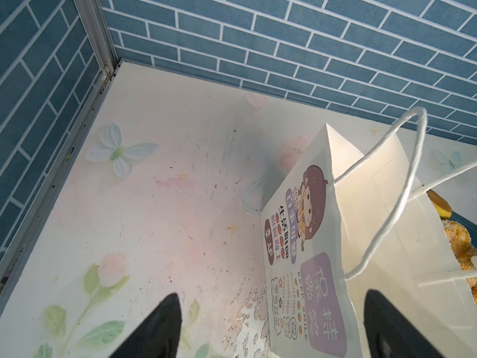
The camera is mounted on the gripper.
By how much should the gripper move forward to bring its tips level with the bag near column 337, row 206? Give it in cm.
The bag near column 337, row 206 is 10.8 cm ahead.
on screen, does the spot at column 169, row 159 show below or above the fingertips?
The spot at column 169, row 159 appears above the fingertips in the frame.
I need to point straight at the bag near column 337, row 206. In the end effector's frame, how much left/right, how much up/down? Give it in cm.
The gripper should go 5.8 cm right and 3.8 cm down.
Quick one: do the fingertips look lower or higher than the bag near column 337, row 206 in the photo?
In the photo, the fingertips appear lower than the bag near column 337, row 206.
